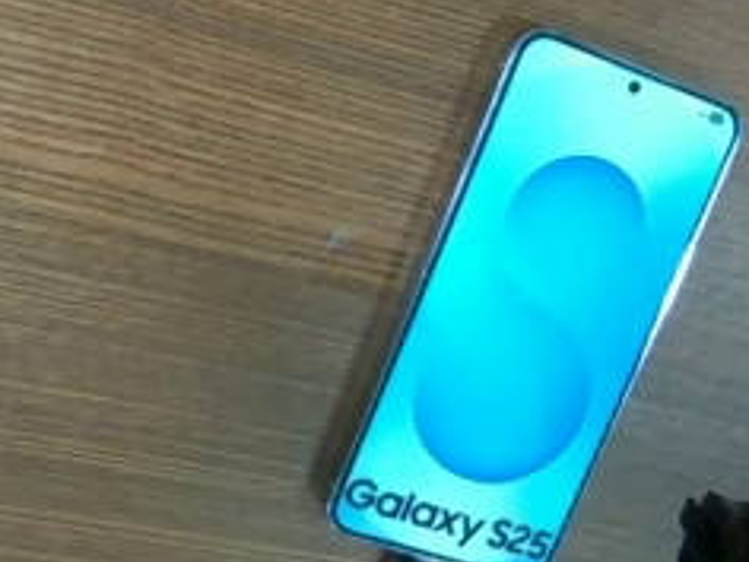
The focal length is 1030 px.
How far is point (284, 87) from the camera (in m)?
0.265
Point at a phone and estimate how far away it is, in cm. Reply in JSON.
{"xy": [601, 147], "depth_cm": 27.3}
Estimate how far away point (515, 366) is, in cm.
28.1
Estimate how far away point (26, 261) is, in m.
0.262
